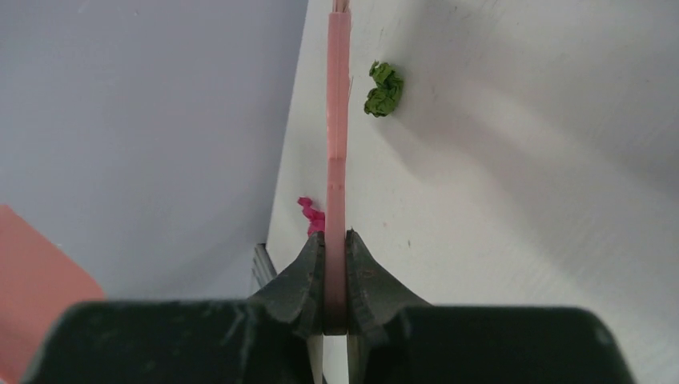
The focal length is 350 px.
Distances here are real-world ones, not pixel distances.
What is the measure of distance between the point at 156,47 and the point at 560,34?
0.432 metres

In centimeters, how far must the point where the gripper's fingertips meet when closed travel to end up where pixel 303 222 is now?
34.1

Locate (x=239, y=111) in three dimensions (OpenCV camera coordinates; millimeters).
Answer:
(-150, -124, 518)

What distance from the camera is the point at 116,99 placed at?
441 mm

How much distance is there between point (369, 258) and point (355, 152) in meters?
0.264

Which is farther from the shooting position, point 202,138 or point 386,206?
point 202,138

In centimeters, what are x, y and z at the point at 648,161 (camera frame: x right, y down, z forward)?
(13.9, -1.5, 15.3)

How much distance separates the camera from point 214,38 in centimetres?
44.6

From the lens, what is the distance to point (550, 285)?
195mm

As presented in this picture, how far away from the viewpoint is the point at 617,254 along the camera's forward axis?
166mm

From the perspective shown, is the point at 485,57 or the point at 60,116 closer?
the point at 485,57

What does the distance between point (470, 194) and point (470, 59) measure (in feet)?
0.296

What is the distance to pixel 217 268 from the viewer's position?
687mm

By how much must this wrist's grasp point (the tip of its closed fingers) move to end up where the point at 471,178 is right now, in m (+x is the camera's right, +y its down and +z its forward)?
(0.092, -0.029, 0.087)

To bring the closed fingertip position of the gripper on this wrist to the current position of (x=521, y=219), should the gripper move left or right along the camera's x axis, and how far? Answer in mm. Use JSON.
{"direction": "right", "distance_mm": 112}

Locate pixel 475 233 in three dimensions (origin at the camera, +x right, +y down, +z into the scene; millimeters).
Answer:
(94, 27, 237)

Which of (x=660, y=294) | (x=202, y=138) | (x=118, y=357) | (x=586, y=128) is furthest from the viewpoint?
(x=202, y=138)

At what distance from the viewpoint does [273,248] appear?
1.991 feet

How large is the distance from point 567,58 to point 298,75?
13.84 inches

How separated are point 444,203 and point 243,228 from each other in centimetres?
47.8

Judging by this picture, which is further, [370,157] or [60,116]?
[60,116]

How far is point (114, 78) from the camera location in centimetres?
42.6

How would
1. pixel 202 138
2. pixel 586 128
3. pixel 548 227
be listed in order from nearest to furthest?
pixel 586 128 → pixel 548 227 → pixel 202 138

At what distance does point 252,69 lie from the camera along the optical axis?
489 mm

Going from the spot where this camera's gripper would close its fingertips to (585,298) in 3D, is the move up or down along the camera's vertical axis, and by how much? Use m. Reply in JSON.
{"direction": "down", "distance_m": 0.037}

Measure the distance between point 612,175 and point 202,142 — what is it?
0.496 m

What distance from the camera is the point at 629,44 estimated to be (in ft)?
0.509
